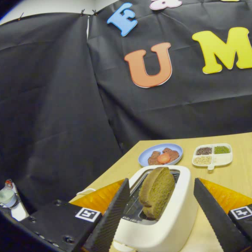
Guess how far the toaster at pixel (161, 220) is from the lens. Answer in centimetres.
~13.7 cm
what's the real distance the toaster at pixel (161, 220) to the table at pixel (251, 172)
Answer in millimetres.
~371 mm
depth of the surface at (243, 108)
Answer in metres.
~0.562 m
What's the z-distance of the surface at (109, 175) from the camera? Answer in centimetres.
~58.8 cm
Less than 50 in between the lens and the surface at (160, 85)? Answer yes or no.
yes
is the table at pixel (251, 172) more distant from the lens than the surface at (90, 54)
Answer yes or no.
no
